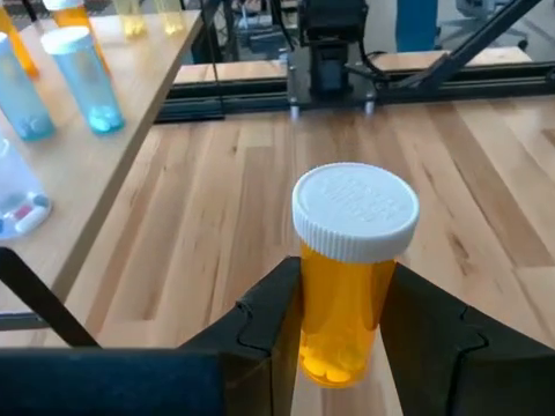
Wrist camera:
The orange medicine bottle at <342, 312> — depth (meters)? 0.09 metres
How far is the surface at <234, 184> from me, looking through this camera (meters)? 0.44 metres
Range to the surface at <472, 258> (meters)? 0.33 metres
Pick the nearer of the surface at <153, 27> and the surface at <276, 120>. the surface at <153, 27>
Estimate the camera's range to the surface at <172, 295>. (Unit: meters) 0.34 metres
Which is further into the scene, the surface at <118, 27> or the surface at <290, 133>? the surface at <290, 133>
